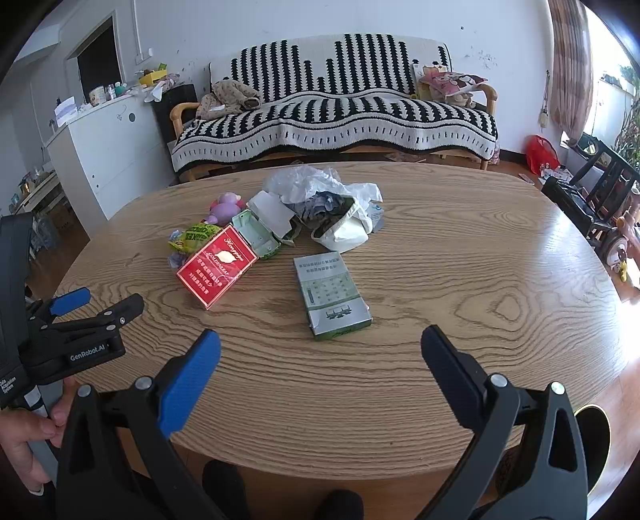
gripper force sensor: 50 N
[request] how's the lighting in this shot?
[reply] the room is well lit, with bright daylight coming in from the right.
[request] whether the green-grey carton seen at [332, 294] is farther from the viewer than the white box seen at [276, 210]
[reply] no
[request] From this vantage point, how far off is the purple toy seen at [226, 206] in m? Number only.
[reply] 0.353
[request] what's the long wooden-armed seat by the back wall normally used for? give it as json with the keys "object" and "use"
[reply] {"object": "sofa", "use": "sitting or lounging"}
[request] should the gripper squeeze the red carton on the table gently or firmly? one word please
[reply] gently
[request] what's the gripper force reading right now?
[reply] it's 50 N
